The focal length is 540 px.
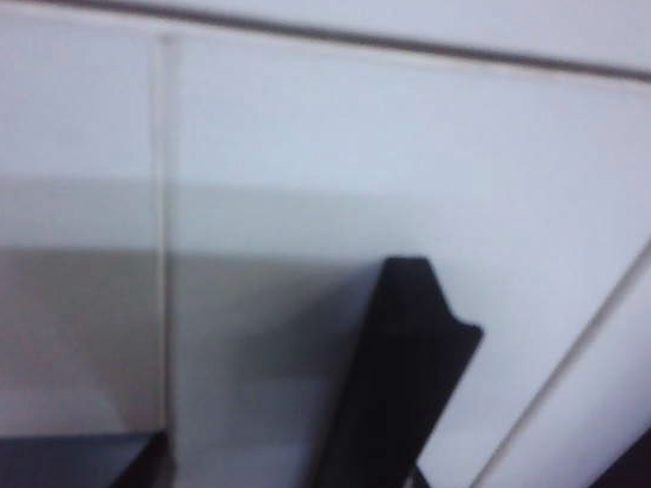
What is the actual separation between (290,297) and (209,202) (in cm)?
1.8

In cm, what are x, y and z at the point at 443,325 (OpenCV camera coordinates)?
(1.4, 1.0, 6.4)

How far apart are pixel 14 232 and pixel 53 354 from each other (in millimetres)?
20

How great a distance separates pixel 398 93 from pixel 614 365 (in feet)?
0.222

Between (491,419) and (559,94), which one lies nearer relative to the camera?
(559,94)

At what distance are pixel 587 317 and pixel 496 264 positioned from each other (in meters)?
0.022

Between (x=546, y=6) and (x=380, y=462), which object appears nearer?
(x=546, y=6)

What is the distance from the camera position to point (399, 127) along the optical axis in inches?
2.34

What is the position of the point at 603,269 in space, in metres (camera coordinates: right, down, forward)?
(0.040, 0.004, 0.078)

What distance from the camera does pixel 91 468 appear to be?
94 mm

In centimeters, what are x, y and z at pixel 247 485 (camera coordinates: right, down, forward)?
(-1.5, 4.5, 10.3)

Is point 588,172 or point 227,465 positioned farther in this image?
point 227,465

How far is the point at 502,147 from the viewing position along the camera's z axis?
0.206 ft

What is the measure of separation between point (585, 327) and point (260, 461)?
0.060 metres

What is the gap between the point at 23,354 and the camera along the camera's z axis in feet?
0.242

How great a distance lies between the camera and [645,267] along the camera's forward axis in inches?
3.11

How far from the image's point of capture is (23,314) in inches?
2.73

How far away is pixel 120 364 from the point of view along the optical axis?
0.077 m

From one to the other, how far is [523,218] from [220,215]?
3.8cm

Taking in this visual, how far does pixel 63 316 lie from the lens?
0.070 meters

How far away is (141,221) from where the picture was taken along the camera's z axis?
0.063m
